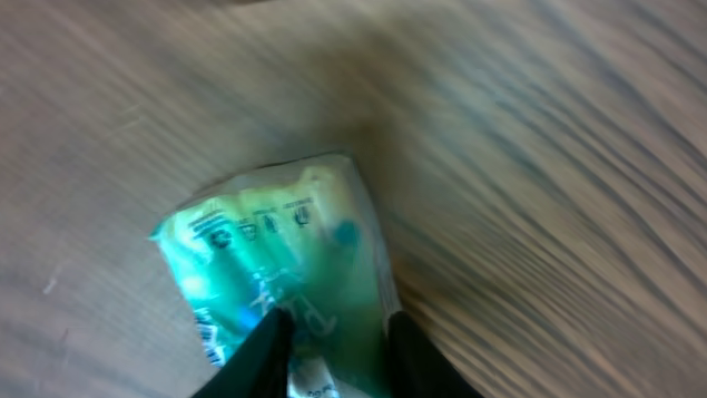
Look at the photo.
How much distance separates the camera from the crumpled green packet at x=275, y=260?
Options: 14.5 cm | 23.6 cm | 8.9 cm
8.9 cm
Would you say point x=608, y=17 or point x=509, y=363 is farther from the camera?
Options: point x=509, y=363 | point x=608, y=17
point x=509, y=363
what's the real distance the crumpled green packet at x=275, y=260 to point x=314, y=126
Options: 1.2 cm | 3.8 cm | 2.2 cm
3.8 cm
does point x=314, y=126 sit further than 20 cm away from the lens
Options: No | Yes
No
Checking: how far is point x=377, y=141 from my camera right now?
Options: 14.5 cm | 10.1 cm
10.1 cm
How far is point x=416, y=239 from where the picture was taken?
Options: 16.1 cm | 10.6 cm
10.6 cm
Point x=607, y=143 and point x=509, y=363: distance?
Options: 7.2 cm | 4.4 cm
7.2 cm
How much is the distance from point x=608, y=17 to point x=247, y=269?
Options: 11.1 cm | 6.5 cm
11.1 cm
